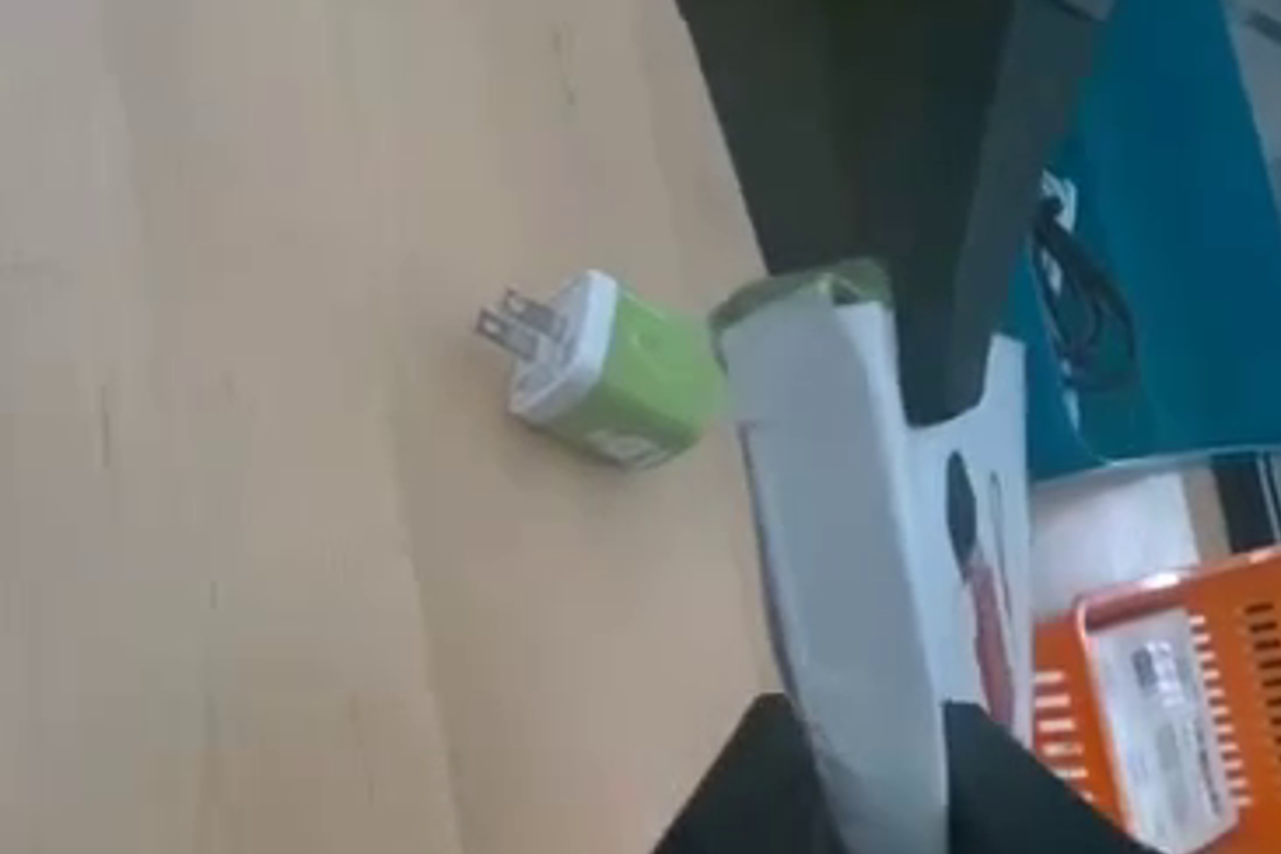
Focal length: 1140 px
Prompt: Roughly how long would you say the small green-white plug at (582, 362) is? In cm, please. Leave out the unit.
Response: 5.9

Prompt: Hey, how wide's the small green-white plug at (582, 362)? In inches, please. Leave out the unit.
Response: 1.6

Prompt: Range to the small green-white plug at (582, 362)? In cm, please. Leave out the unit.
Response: 25.6

